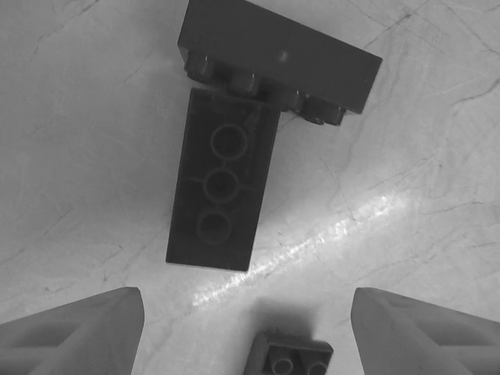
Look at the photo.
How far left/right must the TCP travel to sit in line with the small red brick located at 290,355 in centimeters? right 1.9 cm
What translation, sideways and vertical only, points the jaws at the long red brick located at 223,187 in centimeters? left 0.9 cm; up 2.3 cm
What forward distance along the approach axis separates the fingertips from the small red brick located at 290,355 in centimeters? approx. 2.2 cm
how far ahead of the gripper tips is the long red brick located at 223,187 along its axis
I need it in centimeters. approx. 3.3 cm
